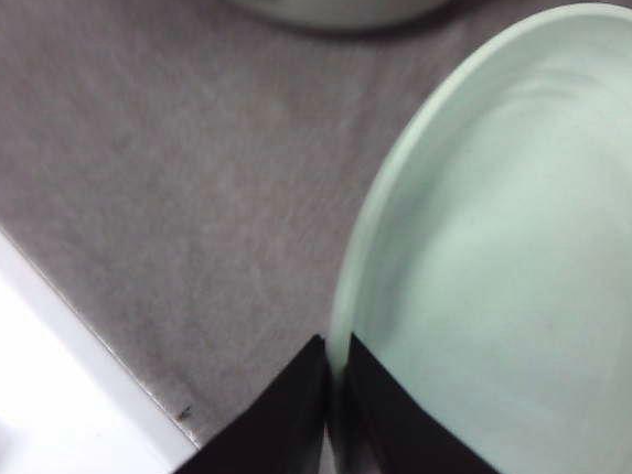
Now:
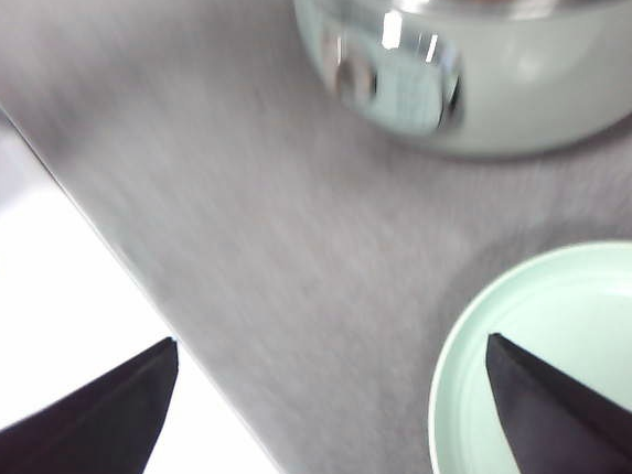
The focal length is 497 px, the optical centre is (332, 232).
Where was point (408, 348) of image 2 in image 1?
[220, 208]
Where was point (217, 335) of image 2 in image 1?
[11, 185]
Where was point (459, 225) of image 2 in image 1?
[281, 94]
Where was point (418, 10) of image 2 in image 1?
out of view
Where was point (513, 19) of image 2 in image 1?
out of view
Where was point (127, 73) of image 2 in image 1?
out of view
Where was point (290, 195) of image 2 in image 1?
[103, 41]
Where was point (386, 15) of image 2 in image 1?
out of view
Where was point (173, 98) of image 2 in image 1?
out of view
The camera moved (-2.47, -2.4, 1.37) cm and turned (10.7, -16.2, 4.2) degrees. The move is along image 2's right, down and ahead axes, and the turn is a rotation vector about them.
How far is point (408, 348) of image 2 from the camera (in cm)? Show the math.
Match in image 1: (220, 208)
Lens distortion: small
With the camera's turn undone = (220, 208) rotated by (-10.7, 16.2, -4.2) degrees = (364, 304)
Shift in x = 364 − 408 = -44 px
Pixels from centre = 364 − 332 = 32 px
Depth = (focal length × move right − pixels from centre × move ahead) / shift = (497 × (-2.47) − 32 × 1.37) / (-44) = (-1227.59 − 43.84) / (-44) = -1271.43 / (-44) = 28.9 cm
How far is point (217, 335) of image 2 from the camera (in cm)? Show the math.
Match in image 1: (11, 185)
Lens distortion: small
With the camera's turn undone = (11, 185) rotated by (-10.7, 16.2, -4.2) degrees = (184, 295)
Shift in y = 295 − 335 = -40 px
Pixels from centre = 295 − 232 = 63 px
Depth = (focal length × move down − pixels from centre × move ahead) / shift = (497 × (-2.4) − 63 × 1.37) / (-40) = (-1192.8 − 86.31) / (-40) = -1279.11 / (-40) = 32.0 cm
